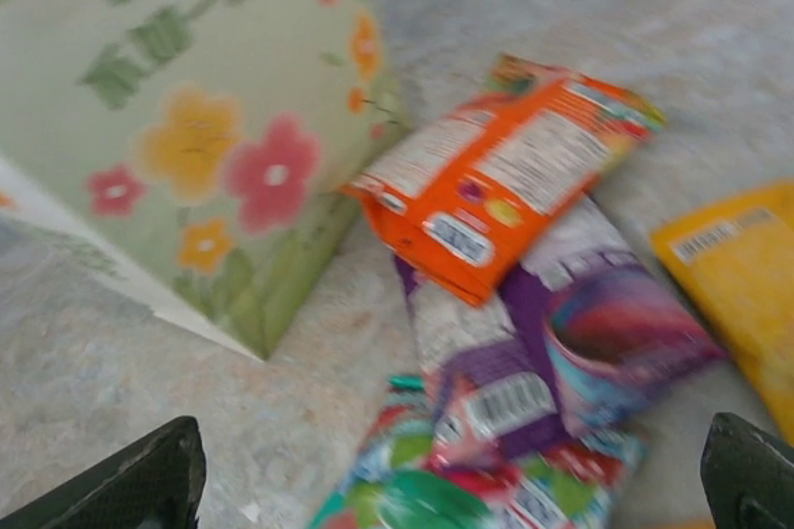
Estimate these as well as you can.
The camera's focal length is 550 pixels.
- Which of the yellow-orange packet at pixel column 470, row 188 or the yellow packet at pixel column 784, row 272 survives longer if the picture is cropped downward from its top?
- The yellow packet
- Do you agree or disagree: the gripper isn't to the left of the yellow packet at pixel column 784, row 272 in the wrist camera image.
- Disagree
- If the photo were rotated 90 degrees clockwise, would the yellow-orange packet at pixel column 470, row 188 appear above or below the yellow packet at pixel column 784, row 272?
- Above
